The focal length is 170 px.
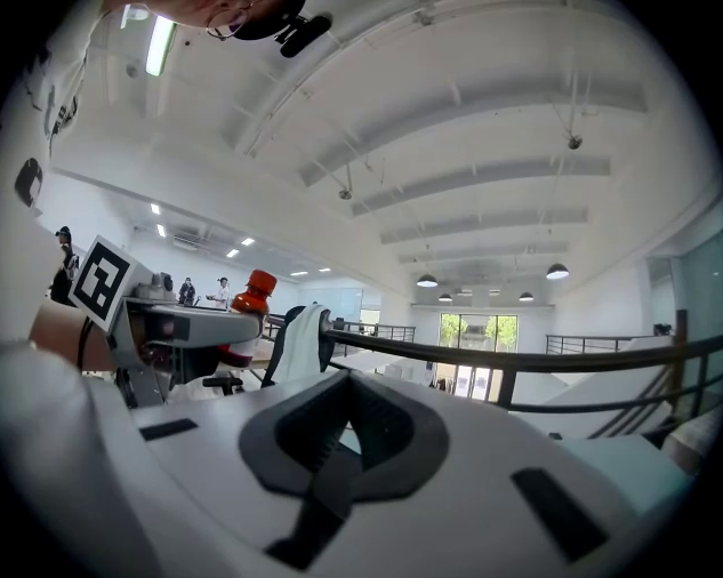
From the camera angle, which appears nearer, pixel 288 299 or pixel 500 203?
pixel 500 203

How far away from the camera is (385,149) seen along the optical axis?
2214 millimetres

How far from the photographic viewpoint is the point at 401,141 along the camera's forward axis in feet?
6.563

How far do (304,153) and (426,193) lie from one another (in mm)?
2398

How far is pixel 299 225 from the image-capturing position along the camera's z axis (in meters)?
3.333

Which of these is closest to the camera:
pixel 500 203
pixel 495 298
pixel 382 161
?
pixel 382 161

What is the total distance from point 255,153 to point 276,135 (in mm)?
537

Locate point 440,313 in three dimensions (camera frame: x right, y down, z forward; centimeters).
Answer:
(293.3, 91.1, 611.1)

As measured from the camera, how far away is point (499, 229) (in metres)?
3.632

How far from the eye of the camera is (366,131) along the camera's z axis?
2.054 meters

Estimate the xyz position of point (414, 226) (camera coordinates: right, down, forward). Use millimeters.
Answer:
(1452, -1714, 4527)

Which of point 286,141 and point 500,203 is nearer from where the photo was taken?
point 286,141

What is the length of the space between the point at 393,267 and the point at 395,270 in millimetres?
156

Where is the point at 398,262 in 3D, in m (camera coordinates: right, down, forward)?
(1.323, -0.972, 6.158)

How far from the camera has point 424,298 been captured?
6.557 meters

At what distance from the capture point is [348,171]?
259.7 cm

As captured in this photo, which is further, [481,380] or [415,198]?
[481,380]

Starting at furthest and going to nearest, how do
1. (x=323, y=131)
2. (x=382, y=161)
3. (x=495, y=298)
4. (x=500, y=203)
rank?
(x=495, y=298) → (x=500, y=203) → (x=382, y=161) → (x=323, y=131)

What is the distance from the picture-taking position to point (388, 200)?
11.838 ft

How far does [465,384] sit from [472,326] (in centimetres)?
230.6

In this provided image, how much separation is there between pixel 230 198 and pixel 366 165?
90.65 inches

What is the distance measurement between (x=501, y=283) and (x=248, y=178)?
780.9cm

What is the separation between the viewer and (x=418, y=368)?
261.03 inches
